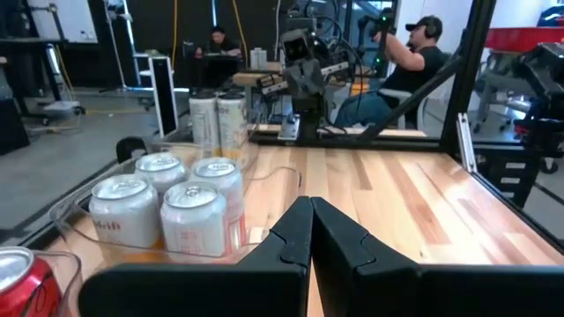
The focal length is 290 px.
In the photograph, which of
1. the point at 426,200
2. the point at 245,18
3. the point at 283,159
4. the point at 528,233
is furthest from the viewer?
the point at 245,18

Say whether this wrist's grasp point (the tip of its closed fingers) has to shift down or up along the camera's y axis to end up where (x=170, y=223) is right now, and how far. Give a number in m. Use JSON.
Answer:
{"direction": "down", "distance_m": 0.041}

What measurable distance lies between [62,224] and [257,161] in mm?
401

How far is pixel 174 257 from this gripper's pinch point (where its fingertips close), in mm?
241

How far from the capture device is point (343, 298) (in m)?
0.065

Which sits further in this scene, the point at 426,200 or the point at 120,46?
the point at 120,46

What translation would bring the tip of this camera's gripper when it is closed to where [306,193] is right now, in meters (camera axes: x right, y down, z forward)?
(0.033, 0.043, 0.461)

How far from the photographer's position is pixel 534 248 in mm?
424

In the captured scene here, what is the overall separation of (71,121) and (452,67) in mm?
4630

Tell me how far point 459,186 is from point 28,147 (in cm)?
402.4

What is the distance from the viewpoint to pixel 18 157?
2.833 m

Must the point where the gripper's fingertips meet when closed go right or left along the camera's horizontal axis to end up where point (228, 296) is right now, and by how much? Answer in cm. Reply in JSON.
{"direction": "left", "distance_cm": 1.7}

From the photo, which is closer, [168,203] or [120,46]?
[168,203]

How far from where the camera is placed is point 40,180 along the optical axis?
2.389m

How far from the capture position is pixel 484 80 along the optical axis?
3.424m

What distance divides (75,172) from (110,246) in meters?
2.811

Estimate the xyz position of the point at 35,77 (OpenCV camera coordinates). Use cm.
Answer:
(-357.8, -121.2, 406.2)

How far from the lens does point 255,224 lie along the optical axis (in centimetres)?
46.8

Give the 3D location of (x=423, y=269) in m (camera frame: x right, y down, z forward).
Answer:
(0.018, 0.014, 0.036)

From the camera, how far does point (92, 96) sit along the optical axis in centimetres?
498.6

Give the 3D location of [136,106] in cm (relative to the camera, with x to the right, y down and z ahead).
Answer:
(-245.7, -92.9, 470.1)

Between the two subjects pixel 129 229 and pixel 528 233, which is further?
pixel 528 233

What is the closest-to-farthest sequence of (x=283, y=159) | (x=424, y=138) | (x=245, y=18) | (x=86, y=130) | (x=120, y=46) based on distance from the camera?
(x=283, y=159)
(x=424, y=138)
(x=86, y=130)
(x=245, y=18)
(x=120, y=46)

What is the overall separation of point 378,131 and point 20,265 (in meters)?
0.752

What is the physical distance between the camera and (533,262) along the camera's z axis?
39.5 centimetres

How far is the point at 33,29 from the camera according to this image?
4.057m

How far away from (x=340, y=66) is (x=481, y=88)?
149.27 inches
